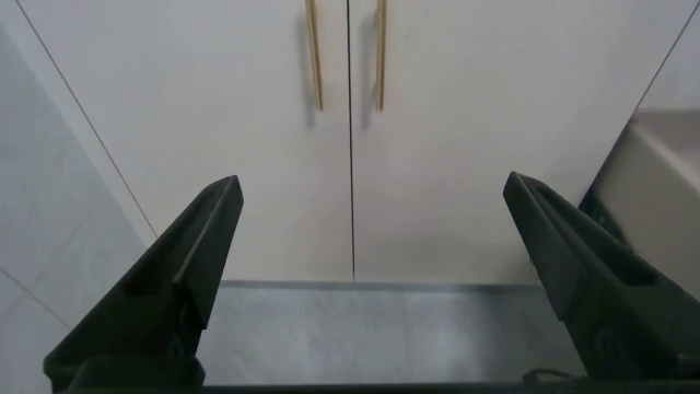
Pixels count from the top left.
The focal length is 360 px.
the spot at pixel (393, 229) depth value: 0.664m
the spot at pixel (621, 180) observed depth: 0.529m
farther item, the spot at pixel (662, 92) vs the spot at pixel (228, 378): The spot at pixel (228, 378)
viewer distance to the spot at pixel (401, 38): 0.428m
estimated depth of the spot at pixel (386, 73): 0.459m
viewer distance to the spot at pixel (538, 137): 0.517m
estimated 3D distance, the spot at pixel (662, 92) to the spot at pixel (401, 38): 0.354m
